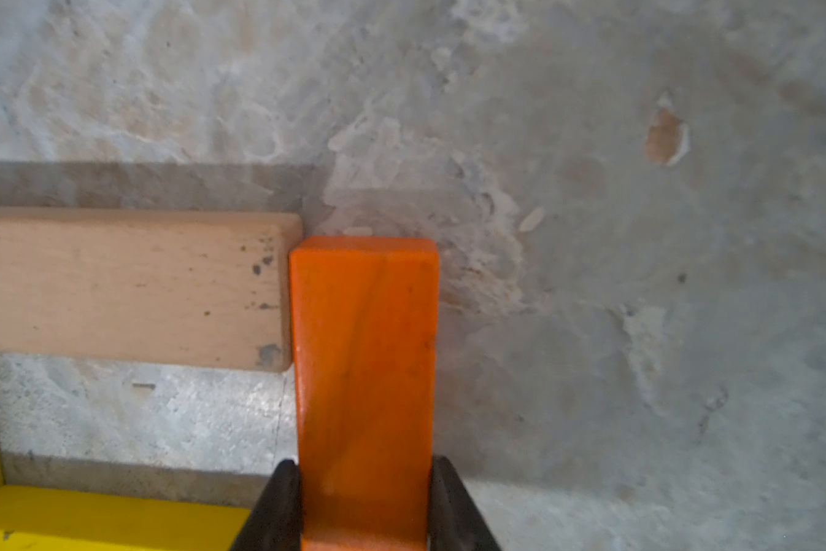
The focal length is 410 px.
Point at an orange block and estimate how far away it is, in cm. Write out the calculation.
Position in the image: (361, 284)
Opposite edges: (297, 412), (432, 412)
Apparent size = 432 - 297 = 135 px
Real size ≈ 2.7 cm
Distance = focal length × real size / apparent size = 410 × 2.7 / 135 = 8.2 cm
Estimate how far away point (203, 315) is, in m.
0.086
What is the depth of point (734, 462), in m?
0.094
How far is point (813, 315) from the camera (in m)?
0.086
